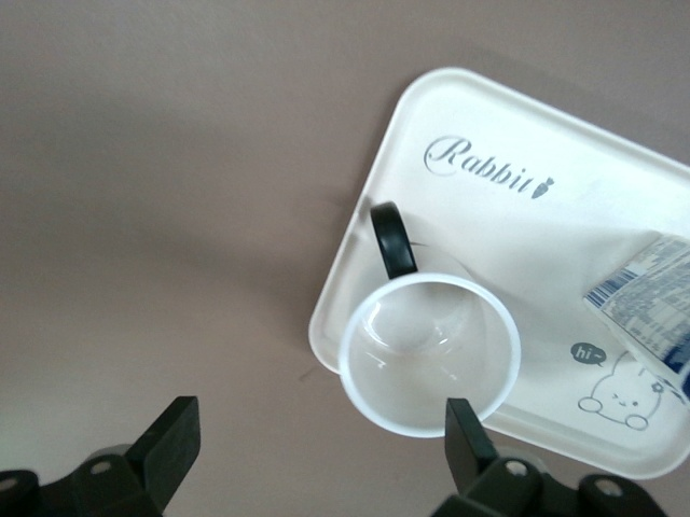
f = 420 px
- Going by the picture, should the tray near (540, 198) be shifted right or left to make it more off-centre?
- right
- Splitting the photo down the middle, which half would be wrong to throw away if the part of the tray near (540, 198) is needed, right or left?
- right
